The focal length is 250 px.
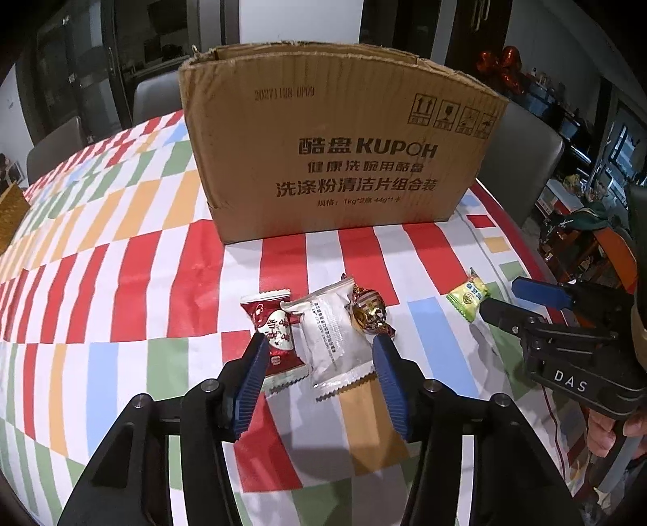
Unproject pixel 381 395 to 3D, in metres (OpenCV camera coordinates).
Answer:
(0.039, 0.077, 0.143)

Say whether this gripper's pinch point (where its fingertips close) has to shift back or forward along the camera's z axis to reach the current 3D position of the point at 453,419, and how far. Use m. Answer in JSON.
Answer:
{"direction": "back", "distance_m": 0.073}

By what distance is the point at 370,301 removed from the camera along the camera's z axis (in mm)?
162

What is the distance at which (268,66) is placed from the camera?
9.0 centimetres

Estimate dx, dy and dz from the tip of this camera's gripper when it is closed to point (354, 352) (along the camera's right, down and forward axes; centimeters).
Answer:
(2.0, 1.1, 1.1)

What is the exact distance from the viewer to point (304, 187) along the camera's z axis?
0.17m

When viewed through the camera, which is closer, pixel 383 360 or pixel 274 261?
pixel 383 360

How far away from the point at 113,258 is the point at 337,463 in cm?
26.6

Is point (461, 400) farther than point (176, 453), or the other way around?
point (176, 453)

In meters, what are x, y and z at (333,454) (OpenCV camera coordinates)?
(0.008, 0.107, 0.121)

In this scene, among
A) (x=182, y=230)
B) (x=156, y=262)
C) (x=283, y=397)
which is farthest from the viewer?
(x=182, y=230)

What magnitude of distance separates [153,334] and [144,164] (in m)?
0.29

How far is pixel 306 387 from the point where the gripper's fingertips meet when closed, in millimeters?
38

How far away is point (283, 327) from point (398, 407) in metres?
0.09

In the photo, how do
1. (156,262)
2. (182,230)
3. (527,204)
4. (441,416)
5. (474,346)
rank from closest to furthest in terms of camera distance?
(441,416) → (474,346) → (156,262) → (182,230) → (527,204)

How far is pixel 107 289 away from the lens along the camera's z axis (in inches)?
6.63

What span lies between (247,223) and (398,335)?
141 millimetres

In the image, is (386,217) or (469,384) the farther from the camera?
(386,217)

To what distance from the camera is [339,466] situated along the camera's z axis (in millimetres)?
116

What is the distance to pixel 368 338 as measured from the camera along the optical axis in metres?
0.16

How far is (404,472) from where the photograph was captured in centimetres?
11.3

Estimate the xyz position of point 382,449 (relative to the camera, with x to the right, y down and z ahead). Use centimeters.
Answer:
(3.8, 10.7, 12.3)

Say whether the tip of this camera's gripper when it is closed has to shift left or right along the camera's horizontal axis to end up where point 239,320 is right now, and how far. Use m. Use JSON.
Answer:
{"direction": "left", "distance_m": 0.056}

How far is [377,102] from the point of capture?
0.12 meters

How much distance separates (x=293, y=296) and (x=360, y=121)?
0.13 m

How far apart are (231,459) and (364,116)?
22.2cm

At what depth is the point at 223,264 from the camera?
7.56 inches
